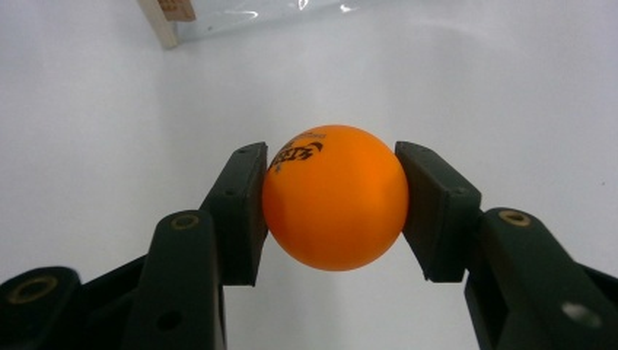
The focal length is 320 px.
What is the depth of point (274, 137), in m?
0.22
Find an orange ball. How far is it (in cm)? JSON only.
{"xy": [335, 184], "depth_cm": 8.2}
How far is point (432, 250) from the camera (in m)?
0.08
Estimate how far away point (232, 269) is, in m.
0.08
